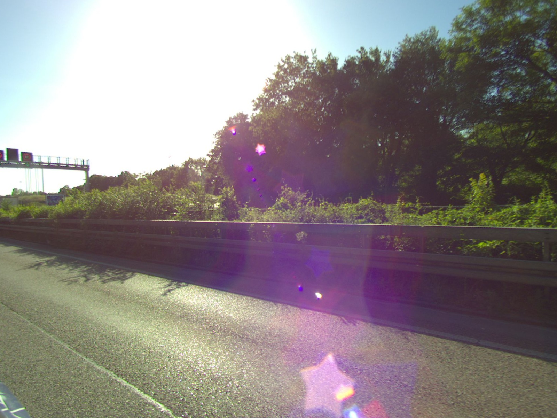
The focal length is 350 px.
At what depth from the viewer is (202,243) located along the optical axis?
8.93 meters

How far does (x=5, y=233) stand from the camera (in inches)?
867

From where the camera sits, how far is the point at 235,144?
50.0 meters

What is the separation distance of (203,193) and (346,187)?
22.4 metres

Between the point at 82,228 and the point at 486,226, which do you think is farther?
the point at 82,228

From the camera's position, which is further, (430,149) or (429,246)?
(430,149)

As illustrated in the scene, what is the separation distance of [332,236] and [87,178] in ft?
190

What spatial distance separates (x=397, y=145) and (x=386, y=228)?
27.3 metres

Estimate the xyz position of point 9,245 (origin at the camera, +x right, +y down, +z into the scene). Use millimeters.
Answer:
(-13274, 1739, 16590)

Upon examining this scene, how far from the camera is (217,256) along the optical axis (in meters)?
8.58

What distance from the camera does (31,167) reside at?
49.4m

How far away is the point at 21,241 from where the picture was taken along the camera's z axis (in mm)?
18613

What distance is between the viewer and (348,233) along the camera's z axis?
650cm

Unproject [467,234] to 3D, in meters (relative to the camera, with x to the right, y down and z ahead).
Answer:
(2.83, 0.37, 5.34)

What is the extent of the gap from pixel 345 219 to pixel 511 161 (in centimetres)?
1949

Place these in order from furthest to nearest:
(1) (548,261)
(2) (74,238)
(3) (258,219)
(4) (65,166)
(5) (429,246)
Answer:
(4) (65,166) > (2) (74,238) > (3) (258,219) > (5) (429,246) > (1) (548,261)

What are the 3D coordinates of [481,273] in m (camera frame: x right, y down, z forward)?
(2.83, 0.88, 4.99)

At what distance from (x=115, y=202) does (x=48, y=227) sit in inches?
254

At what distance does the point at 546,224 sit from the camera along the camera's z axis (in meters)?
5.50

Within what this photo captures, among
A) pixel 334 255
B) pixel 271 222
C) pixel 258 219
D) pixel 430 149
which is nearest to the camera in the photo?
pixel 334 255

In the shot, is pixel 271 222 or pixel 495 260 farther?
pixel 271 222

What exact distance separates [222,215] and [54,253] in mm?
7334

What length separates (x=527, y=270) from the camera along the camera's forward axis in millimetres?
4713
